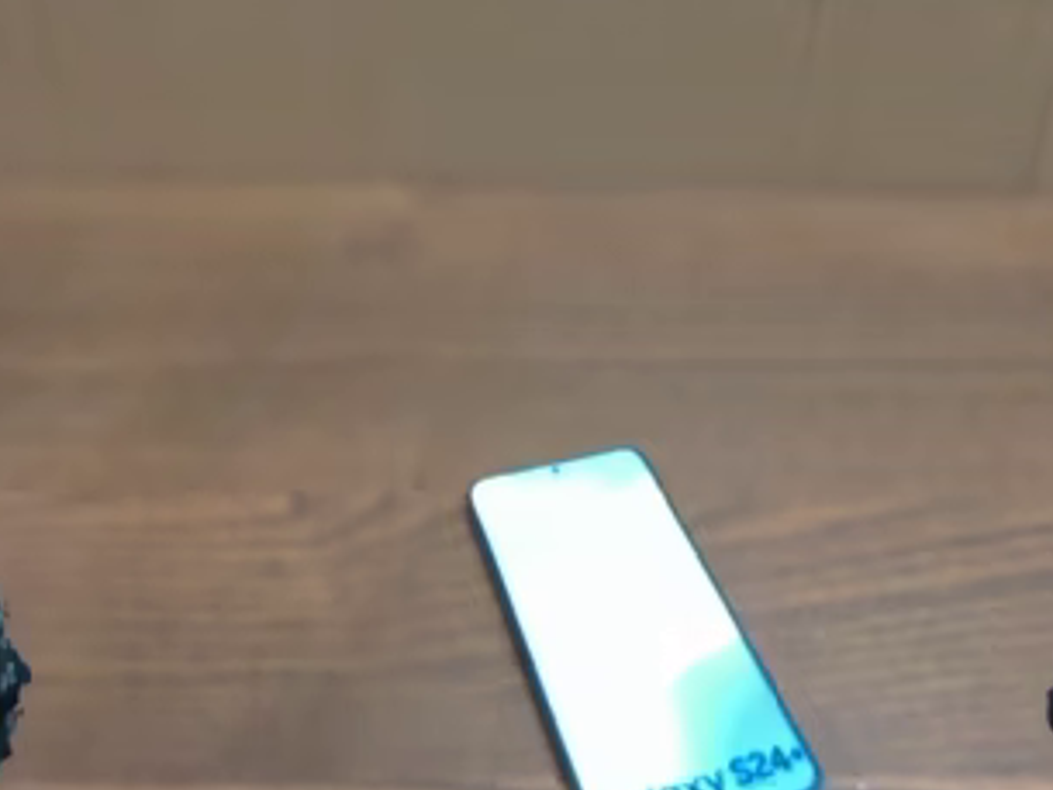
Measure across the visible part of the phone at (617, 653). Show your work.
Physical size ≈ 7.3 cm
Edges: (536, 684), (730, 611)
Size in pixels = sqrt((730 - 536)^2 + (684 - 611)^2) = 207 px
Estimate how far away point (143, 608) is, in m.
0.401
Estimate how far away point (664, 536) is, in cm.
42.5
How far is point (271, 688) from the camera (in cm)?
37.6
